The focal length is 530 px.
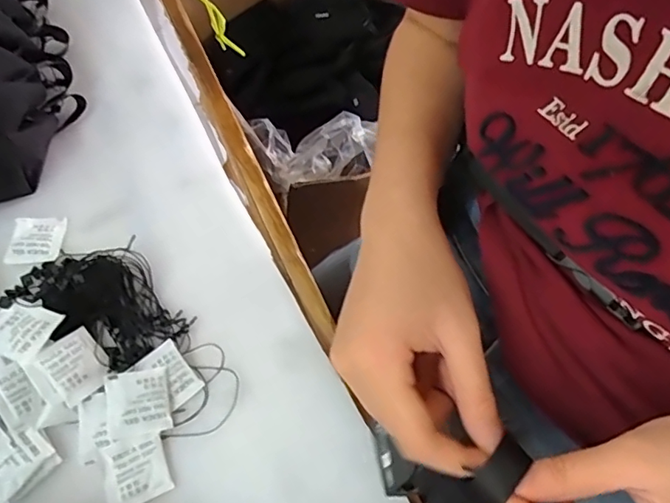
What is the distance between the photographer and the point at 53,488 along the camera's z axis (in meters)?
0.35

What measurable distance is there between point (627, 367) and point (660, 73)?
14.6 centimetres

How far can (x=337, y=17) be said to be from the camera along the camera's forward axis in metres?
1.02

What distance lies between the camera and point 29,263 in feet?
1.36

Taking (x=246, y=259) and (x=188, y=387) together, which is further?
(x=246, y=259)

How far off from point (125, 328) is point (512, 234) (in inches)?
10.79

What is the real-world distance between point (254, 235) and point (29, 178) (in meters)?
0.19

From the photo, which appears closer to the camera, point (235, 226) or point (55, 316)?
point (55, 316)

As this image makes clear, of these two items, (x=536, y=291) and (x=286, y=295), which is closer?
(x=536, y=291)

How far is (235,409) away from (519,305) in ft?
0.66

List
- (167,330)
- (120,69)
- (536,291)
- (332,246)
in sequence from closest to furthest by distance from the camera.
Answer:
(536,291), (167,330), (120,69), (332,246)

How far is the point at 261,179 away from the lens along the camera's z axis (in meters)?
0.46

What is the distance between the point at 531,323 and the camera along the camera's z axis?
289 millimetres

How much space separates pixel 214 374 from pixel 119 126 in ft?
0.80

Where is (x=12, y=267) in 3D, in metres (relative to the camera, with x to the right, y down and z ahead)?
(-0.246, 0.012, 0.411)

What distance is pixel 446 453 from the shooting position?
0.779 ft

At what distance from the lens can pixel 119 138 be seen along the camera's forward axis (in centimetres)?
47.2

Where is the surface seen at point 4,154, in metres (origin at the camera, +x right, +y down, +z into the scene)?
(-0.258, -0.076, 0.417)

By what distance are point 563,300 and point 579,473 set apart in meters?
0.09

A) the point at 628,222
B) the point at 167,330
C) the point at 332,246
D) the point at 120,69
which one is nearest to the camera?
the point at 628,222

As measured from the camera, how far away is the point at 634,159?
0.710 feet

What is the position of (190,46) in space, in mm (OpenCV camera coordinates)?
(-146, -207, 531)

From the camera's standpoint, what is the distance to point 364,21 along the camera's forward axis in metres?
1.01
